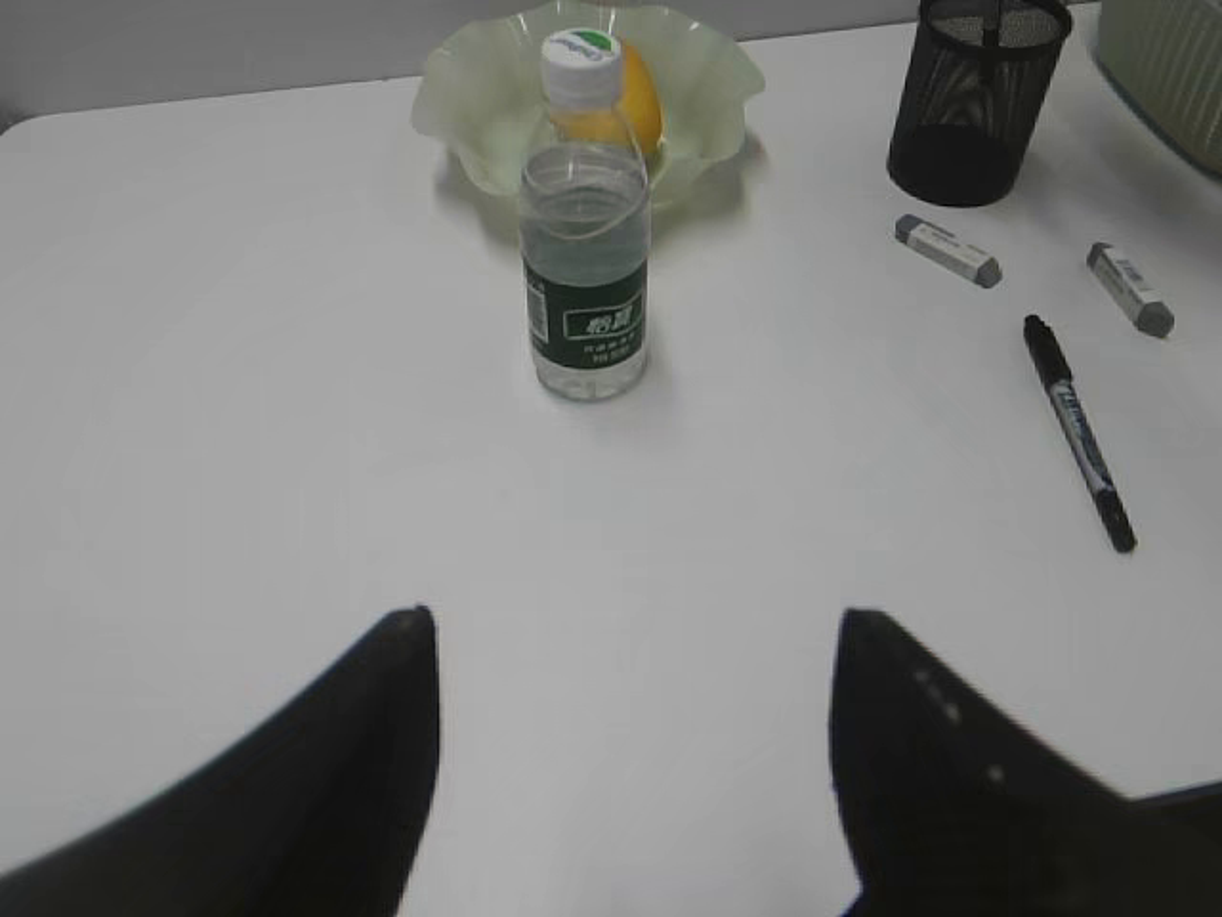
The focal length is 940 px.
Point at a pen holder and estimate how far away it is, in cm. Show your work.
Pixel: (982, 65)
Opposite edges: (906, 83), (1036, 110)
Span in the image = sqrt((1036 - 906)^2 + (110 - 83)^2) = 133 px
Real span: about 7.3 cm
Distance = focal length * real span / span in the image = 940 * 7.3 / 133 = 51.6 cm
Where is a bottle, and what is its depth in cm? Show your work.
Pixel: (583, 199)
Opposite edges: (520, 214), (650, 214)
Span in the image = 650 - 520 = 130 px
Real span: about 5.6 cm
Distance = focal length * real span / span in the image = 940 * 5.6 / 130 = 40.5 cm
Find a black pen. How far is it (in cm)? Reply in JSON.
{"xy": [1054, 371], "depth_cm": 46.4}
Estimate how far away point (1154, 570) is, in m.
0.401
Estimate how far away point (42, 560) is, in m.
0.413
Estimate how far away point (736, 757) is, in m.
0.350
